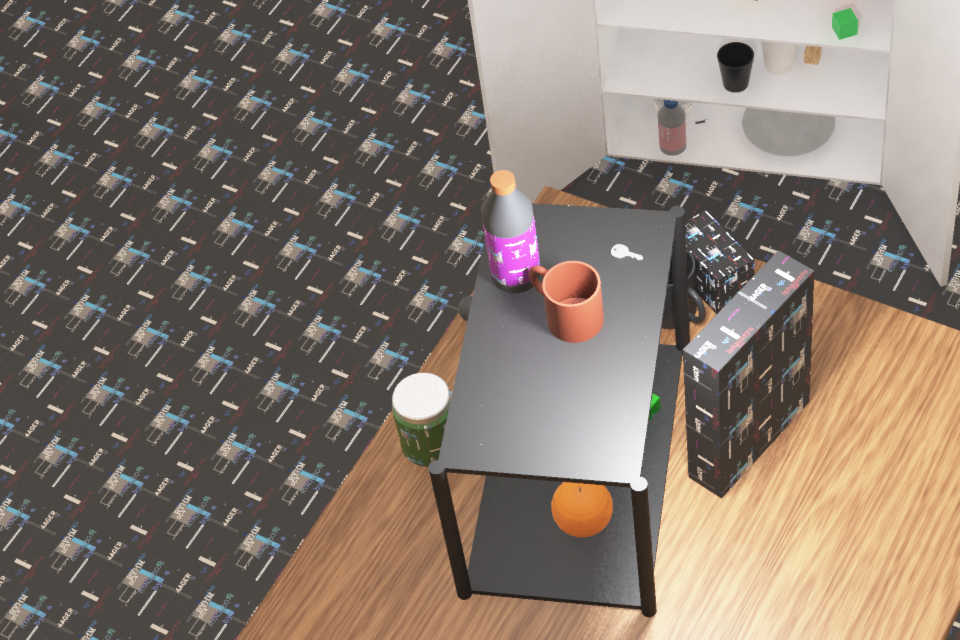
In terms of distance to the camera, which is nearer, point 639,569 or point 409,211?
point 639,569

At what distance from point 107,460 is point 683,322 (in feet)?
5.268

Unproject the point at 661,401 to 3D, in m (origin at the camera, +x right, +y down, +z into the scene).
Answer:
(0.255, 0.115, 2.884)

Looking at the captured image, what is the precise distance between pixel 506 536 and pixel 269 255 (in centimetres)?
171.3

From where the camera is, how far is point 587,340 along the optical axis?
2.591 m

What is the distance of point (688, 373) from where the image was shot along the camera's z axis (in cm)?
261.2

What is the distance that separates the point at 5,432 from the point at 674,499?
71.94 inches

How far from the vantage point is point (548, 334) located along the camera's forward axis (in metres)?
2.603

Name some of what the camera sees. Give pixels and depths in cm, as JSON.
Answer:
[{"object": "jar", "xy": [421, 416], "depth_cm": 277.7}, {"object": "bottle", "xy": [509, 234], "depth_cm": 255.5}]

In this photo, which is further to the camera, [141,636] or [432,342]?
[432,342]

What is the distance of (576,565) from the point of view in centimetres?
273.7

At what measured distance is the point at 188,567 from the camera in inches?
153.89

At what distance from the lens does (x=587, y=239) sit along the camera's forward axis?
2691mm

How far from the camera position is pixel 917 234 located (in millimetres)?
4166

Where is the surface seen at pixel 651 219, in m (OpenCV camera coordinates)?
(0.226, -0.132, 2.700)

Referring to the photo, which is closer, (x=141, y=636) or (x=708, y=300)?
(x=708, y=300)

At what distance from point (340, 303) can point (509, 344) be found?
1695 millimetres

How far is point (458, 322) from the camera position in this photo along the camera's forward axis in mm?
3019
